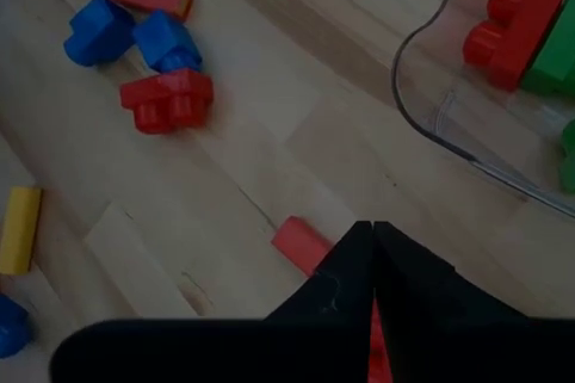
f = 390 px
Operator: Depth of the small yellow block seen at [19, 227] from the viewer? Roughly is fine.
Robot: 34 cm
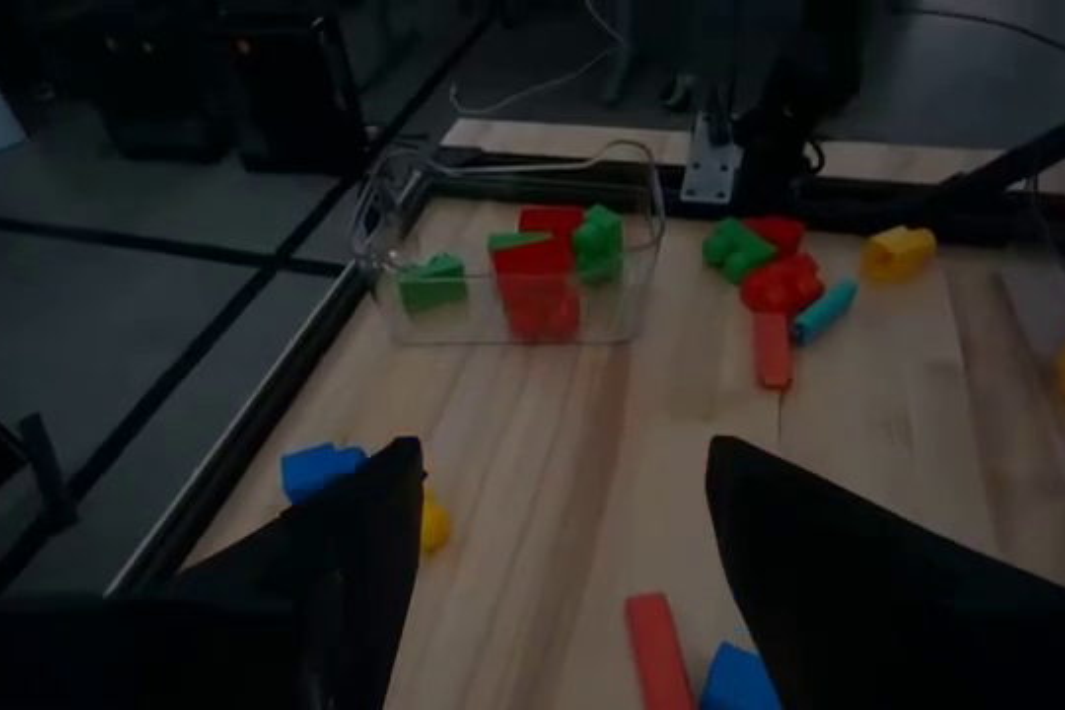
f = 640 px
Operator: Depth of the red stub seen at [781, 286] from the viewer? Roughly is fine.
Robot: 55 cm
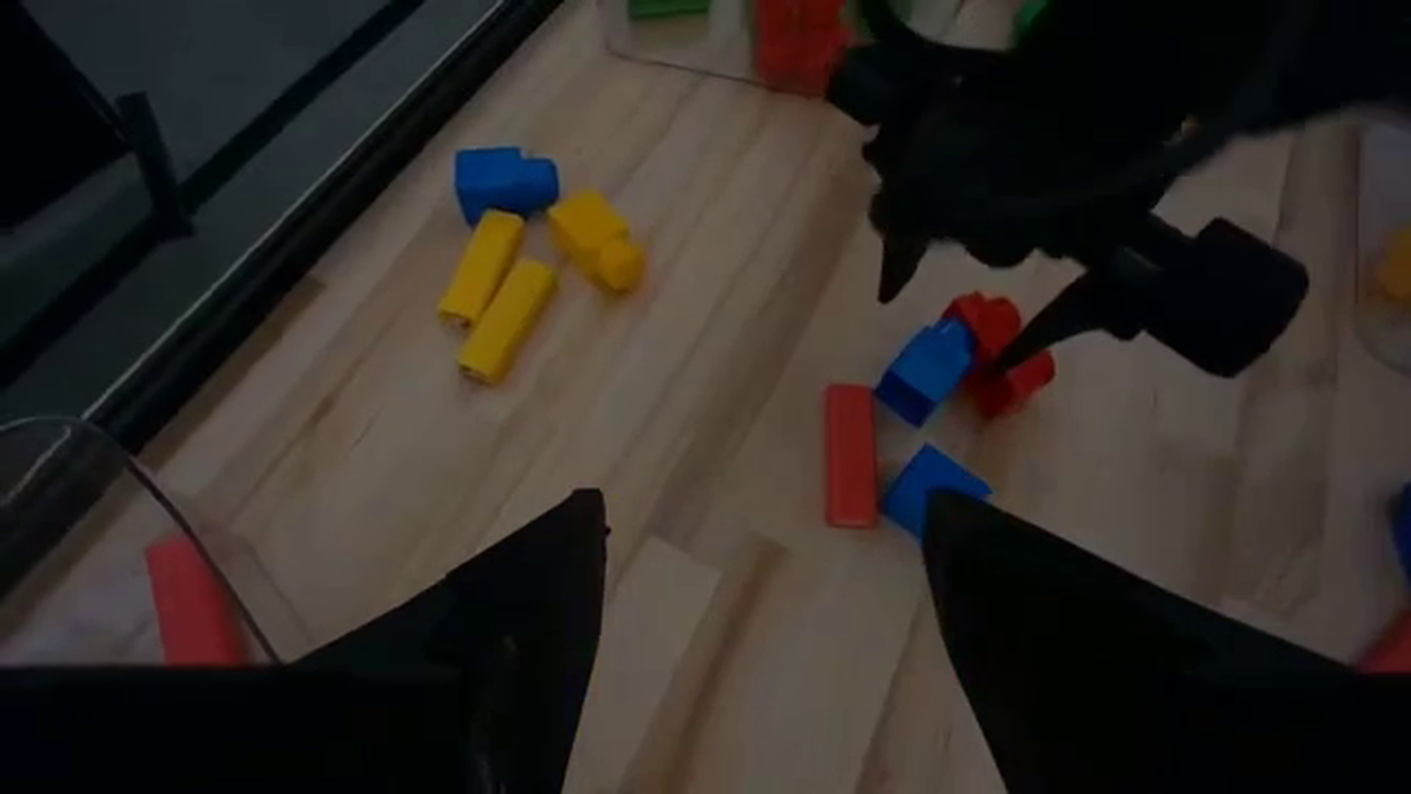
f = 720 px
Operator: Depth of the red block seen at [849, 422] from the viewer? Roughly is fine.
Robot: 38 cm
